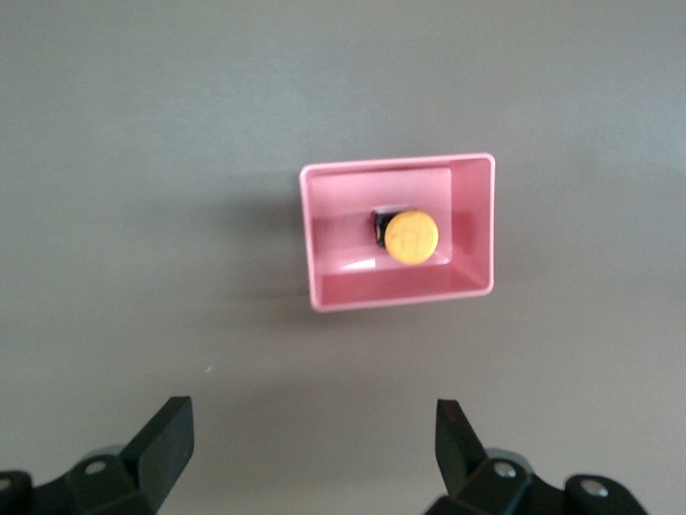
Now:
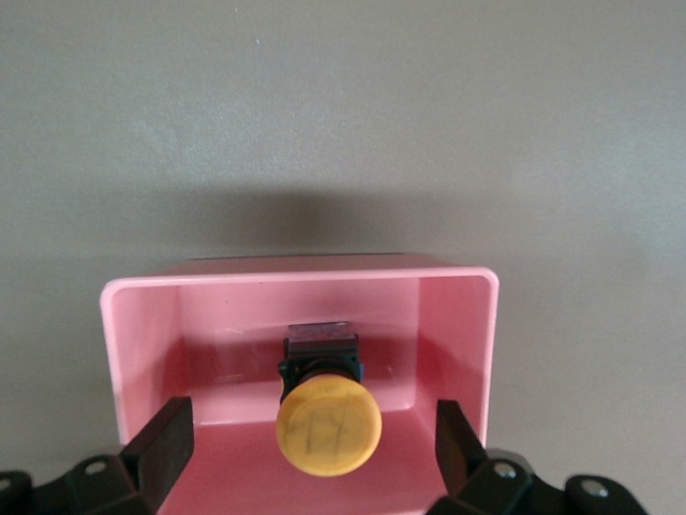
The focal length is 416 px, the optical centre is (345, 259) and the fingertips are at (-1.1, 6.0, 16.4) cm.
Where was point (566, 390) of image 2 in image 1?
[549, 249]
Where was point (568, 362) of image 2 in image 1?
[549, 232]
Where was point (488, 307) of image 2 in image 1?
[490, 179]
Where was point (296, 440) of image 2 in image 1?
[396, 242]
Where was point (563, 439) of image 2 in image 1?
[550, 280]
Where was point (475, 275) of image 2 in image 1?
[481, 157]
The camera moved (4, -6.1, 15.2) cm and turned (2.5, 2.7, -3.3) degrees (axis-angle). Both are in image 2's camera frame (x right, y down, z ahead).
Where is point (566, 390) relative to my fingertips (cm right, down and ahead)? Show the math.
Same point in image 1: (549, 249)
Lens distortion: small
Without the rotation = (549, 249) rotated by (-2.5, -2.7, 3.3) degrees = (525, 278)
Parallax in y = 278 - 390 = -112 px
Pixels from centre = 278 - 259 = 19 px
Depth = (focal length · move down - pixels from centre · move ahead) / parallax = (416 · (-6.1) - 19 · 15.2) / (-112) = (-2537.6 - 288.8) / (-112) = -2826.4 / (-112) = 25.2 cm
Right of the camera ≈ 13.5 cm
Down from the camera ≈ 8.0 cm
From the fingertips = (right, down, depth) - fingertips = (13.5, 8.0, 25.2) - (-1.1, 6.0, 16.4) = (14.6, 2.0, 8.8) cm
Between the fingers? no
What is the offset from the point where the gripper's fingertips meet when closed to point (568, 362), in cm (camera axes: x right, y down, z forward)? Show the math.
Same point in image 1: (549, 232)
Lens distortion: small
Without the rotation = (549, 232) rotated by (-2.5, -2.7, 3.3) degrees = (526, 262)
Parallax in y = 262 - 362 = -100 px
Pixels from centre = 262 - 259 = 3 px
Depth = (focal length · move down - pixels from centre · move ahead) / parallax = (416 · (-6.1) - 3 · 15.2) / (-100) = (-2537.6 - 45.6) / (-100) = -2583.2 / (-100) = 25.8 cm
Right of the camera = (x - centre x) · depth / focal length = (568 - 345) · 25.8 / 416 = 13.8 cm
Down from the camera = (y - centre y) · depth / focal length = (362 - 259) · 25.8 / 416 = 6.4 cm
From the fingertips = (right, down, depth) - fingertips = (13.8, 6.4, 25.8) - (-1.1, 6.0, 16.4) = (14.9, 0.4, 9.4) cm
Between the fingers? no
